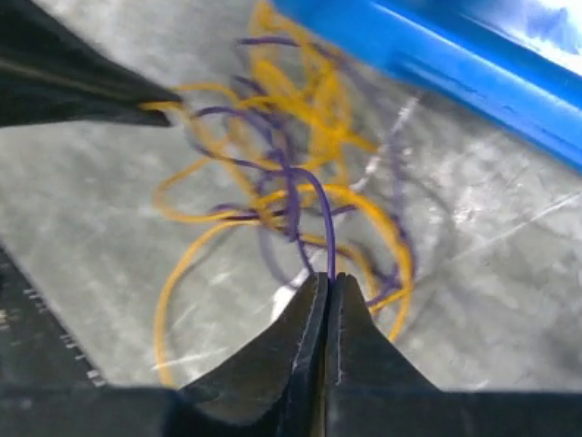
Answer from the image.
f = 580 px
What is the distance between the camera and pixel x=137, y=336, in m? Around 0.290 m.
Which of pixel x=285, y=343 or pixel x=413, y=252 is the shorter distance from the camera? Pixel x=285, y=343 is closer to the camera.
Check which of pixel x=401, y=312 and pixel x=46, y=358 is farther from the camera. Pixel x=46, y=358 is further.
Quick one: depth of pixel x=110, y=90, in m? I'd estimate 0.186 m.
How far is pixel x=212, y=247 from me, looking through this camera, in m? I'd estimate 0.255 m.
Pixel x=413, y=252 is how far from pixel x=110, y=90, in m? Somewhere around 0.112 m.
